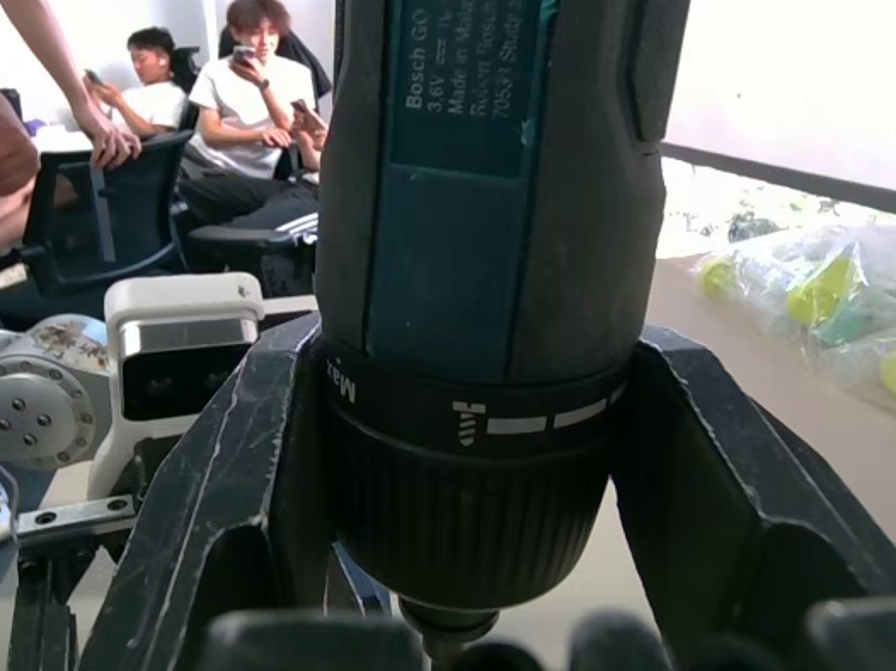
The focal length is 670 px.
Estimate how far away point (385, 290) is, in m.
0.069
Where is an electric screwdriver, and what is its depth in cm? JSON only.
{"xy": [513, 5], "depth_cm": 5.9}
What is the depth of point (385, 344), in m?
0.070
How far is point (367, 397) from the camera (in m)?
0.073
